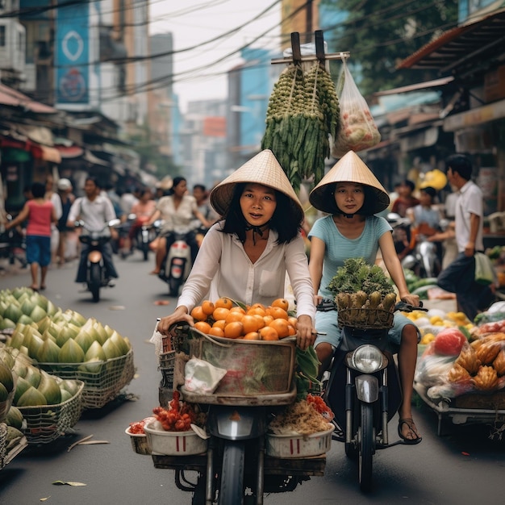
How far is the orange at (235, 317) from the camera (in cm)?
368.9
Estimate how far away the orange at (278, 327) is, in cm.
366.2
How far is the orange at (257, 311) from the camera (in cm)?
382.0
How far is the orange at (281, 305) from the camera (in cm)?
398.7
